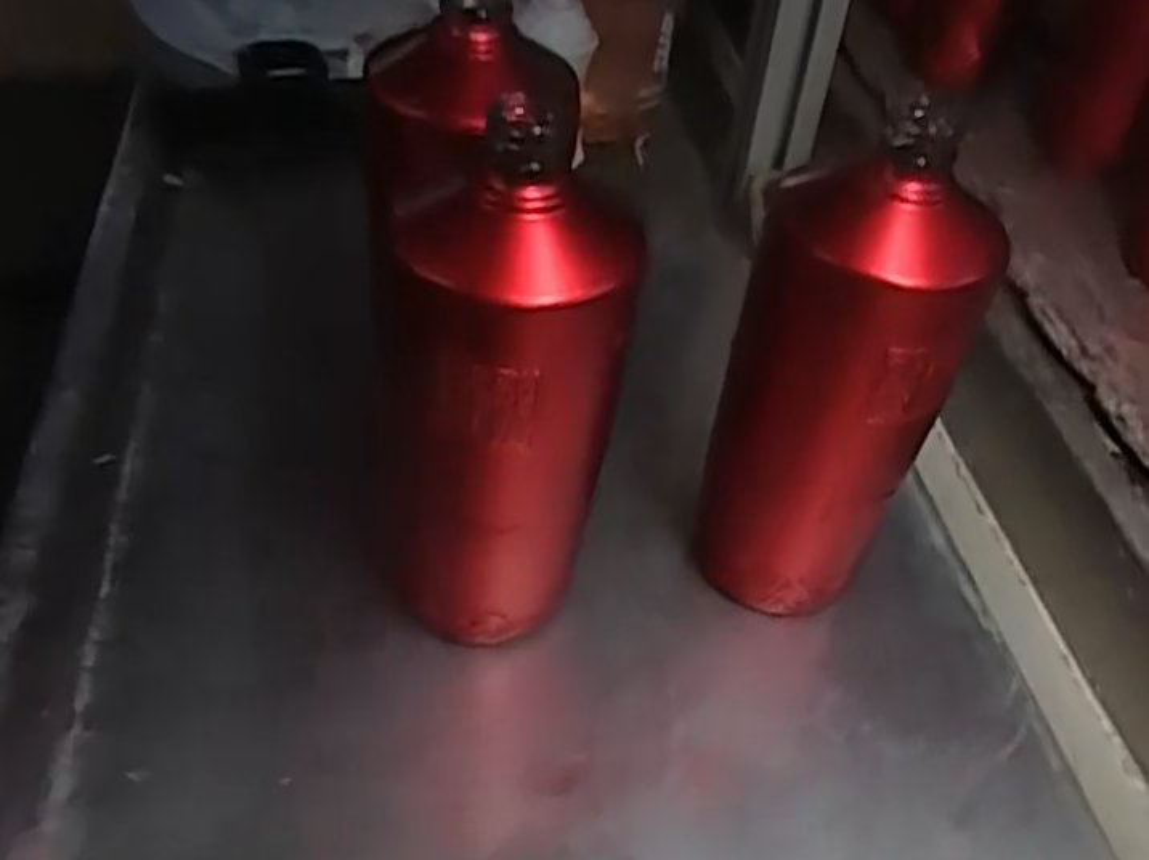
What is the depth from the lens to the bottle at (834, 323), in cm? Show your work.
Edge pixels: (941, 108), (723, 594)
True size across the view ≈ 21.0 cm
Apparent size = √((941 - 723)² + (594 - 108)²) = 533 px
Focal length ≈ 1090 px
Depth = focal length × true size / apparent size = 1090 × 21.0 / 533 = 42.9 cm
